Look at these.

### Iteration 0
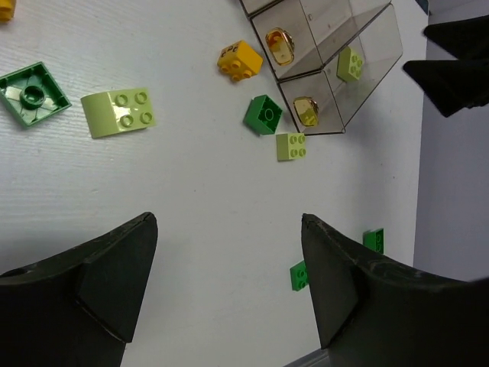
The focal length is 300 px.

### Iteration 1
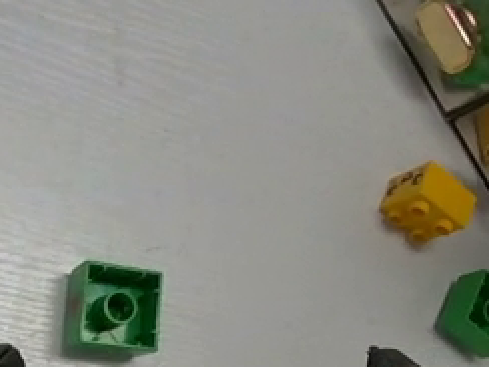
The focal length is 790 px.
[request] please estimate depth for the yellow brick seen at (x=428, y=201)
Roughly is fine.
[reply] 375 mm

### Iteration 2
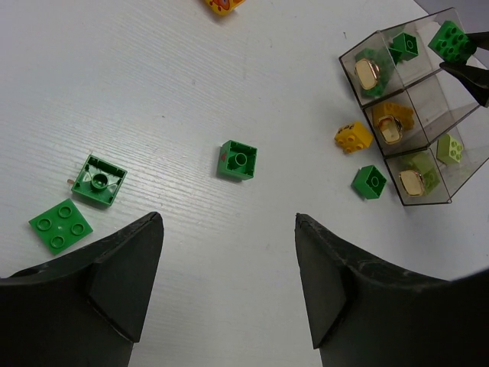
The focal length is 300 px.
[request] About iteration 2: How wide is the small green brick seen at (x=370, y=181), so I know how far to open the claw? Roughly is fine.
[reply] 40 mm
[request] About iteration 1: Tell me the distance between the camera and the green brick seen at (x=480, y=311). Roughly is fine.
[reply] 389 mm
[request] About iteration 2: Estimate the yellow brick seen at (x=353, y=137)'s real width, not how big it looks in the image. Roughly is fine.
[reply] 42 mm
